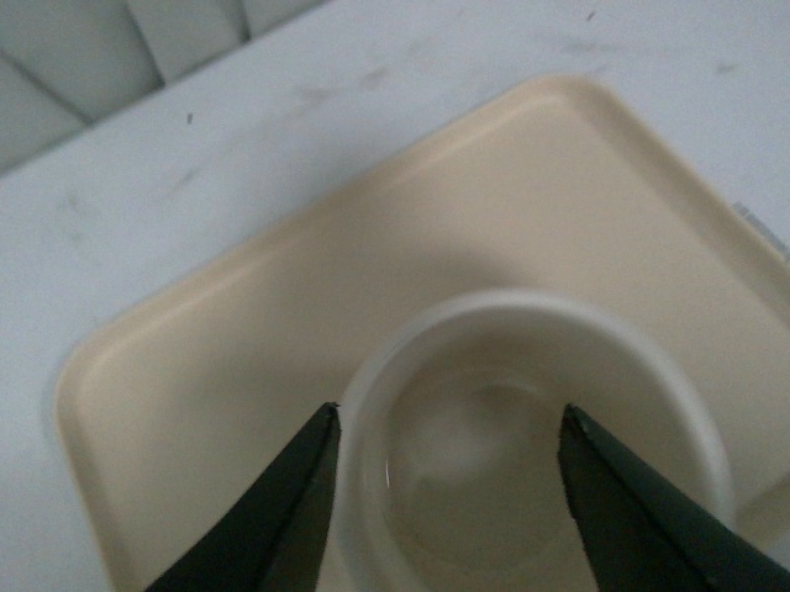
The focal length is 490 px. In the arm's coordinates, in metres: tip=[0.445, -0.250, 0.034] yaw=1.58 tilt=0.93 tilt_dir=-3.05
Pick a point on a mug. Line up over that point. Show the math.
Mug: at (495, 482)
Spot straight below the gripper: (437, 458)
Offset right in the image ≈ 0.023 m
Offset up in the image ≈ -0.009 m
Image right, in the arm's axes = (cos(yaw), sin(yaw)) = (cos(1.58), sin(1.58)) = (-0.009, 1.000)
Image up, in the arm's axes = (-sin(yaw), cos(yaw)) = (-1.000, -0.009)
Move = offset right × image right + offset up × image up = 0.023 × (-0.009, 1.000) + (-0.009) × (-1.000, -0.009) = (0.009, 0.023) m
Target = tip + move = (0.445, -0.250) + (0.009, 0.023) = (0.454, -0.227) m
Distance to move = √(0.009² + 0.023²) = 0.025 m
Lined up already (within 0.02 m)? 0.025 ≥ 0.02, so no
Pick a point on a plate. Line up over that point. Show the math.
Plate: at (233, 322)
Spot straight below the gripper: (437, 458)
Offset right in the image ≈ -0.092 m
Offset up in the image ≈ 0.059 m
Image right, in the arm's axes = (cos(yaw), sin(yaw)) = (cos(1.58), sin(1.58)) = (-0.009, 1.000)
Image up, in the arm's axes = (-sin(yaw), cos(yaw)) = (-1.000, -0.009)
Move = offset right × image right + offset up × image up = -0.092 × (-0.009, 1.000) + 0.059 × (-1.000, -0.009) = (-0.058, -0.093) m
Target = tip + move = (0.445, -0.250) + (-0.058, -0.093) = (0.387, -0.343) m
Distance to move = √((-0.058)² + (-0.093)²) = 0.110 m
Lined up already (within 0.02 m)? 0.110 ≥ 0.02, so no
